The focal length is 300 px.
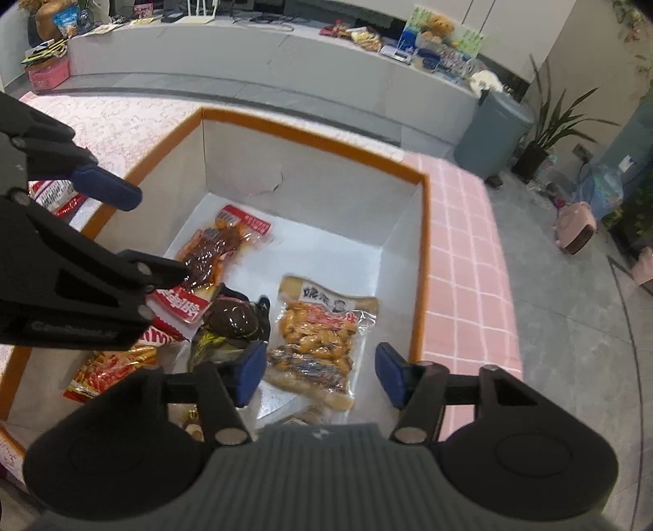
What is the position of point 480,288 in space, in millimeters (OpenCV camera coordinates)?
(191, 17, 337)

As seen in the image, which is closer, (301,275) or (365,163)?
(365,163)

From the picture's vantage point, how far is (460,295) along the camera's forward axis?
323mm

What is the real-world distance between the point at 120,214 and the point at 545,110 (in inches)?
67.62

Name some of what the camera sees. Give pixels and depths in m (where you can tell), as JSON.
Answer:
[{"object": "red-and-white pack", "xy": [53, 196]}, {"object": "dark pack", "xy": [235, 321], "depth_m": 0.223}, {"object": "yellow snack pack", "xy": [318, 343], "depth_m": 0.241}, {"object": "red-orange striped pack", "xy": [112, 372], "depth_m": 0.157}]

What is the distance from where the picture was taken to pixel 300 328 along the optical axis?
0.245 meters

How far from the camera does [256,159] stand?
0.263 m

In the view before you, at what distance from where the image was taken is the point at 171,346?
20.4 cm

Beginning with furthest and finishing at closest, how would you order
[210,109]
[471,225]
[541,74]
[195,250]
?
1. [541,74]
2. [471,225]
3. [195,250]
4. [210,109]

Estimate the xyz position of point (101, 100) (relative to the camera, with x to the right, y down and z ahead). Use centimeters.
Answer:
(-42.4, -33.3, 39.5)

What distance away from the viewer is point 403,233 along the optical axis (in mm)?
255

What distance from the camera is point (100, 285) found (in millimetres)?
86

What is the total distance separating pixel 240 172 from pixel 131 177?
0.398 feet

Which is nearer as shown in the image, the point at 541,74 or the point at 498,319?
the point at 498,319

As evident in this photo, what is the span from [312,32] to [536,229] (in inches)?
55.34

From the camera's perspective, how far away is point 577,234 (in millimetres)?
1020

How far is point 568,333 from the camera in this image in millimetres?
885

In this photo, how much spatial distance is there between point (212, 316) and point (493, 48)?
1706 millimetres
